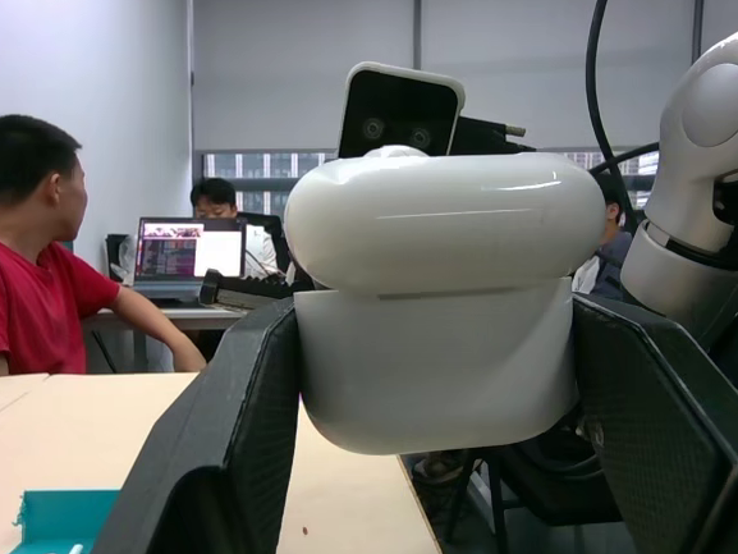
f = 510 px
quick q: the case at (x=438, y=302) under 2 inches from the cam?
1. Yes 2. No
2
Which one is more in the foreground, the spot at (x=682, y=158) or the spot at (x=73, y=344)?
1. the spot at (x=73, y=344) 2. the spot at (x=682, y=158)
2
Could you estimate how far the spot at (x=646, y=289) is from the camera?
1. 11.6 inches 2. 24.3 inches 3. 51.0 inches 4. 5.6 inches
1
Report the depth value at the spot at (x=285, y=403).
1. 2.0 inches 2. 3.2 inches
2
The spot at (x=667, y=324) is how far from the camera?
1. 1.8 inches 2. 2.9 inches
2
